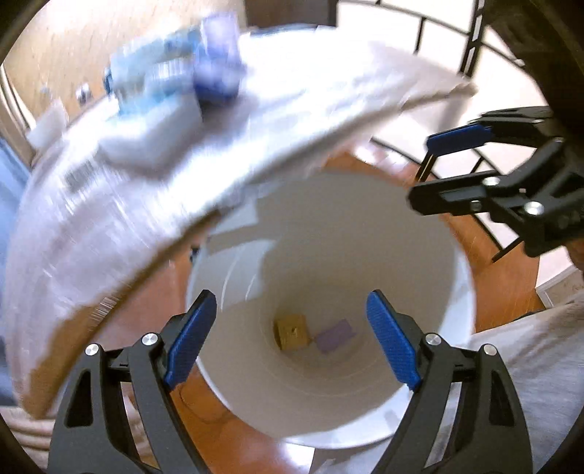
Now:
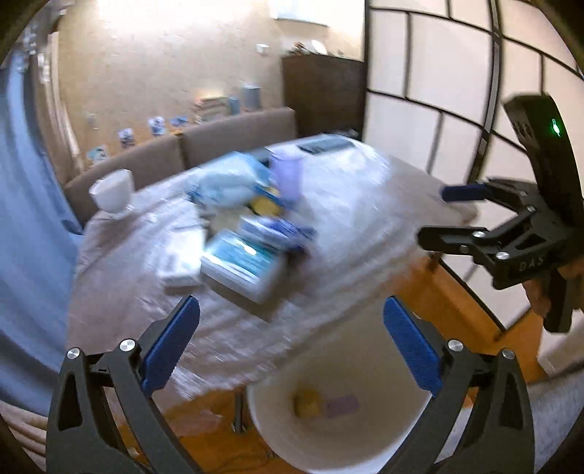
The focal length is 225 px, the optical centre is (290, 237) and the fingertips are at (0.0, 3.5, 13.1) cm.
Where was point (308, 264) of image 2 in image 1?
[231, 111]
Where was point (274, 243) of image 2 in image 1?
[173, 79]
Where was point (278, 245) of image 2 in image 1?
[181, 79]
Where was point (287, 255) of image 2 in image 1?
[195, 92]
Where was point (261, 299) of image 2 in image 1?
[157, 156]
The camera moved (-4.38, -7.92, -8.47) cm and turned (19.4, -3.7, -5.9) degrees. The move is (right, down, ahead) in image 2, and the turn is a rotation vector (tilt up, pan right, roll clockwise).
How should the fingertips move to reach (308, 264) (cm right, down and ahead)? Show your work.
Same point in image 1: (231, 111)
Lens distortion: too large to triangulate
Depth by eye ≈ 26.3 cm
Right of the camera = (x - centre x) · depth / focal length = (308 - 290) · 26.3 / 225 = 2.1 cm
Down from the camera = (y - centre y) · depth / focal length = (264 - 237) · 26.3 / 225 = 3.2 cm
From the fingertips = (right, down, depth) - fingertips = (2.1, 3.2, 26.3) - (0.0, 3.5, 13.1) = (2.1, -0.3, 13.2) cm
Between the fingers? no
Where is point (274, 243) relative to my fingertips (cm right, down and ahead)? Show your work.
Same point in image 1: (173, 79)
Lens distortion: too large to triangulate
Depth by eye ≈ 23.3 cm
Right of the camera = (x - centre x) · depth / focal length = (274 - 290) · 23.3 / 225 = -1.7 cm
Down from the camera = (y - centre y) · depth / focal length = (243 - 237) · 23.3 / 225 = 0.6 cm
From the fingertips = (right, down, depth) - fingertips = (-1.7, 0.6, 23.3) - (0.0, 3.5, 13.1) = (-1.7, -2.9, 10.2) cm
Between the fingers? no
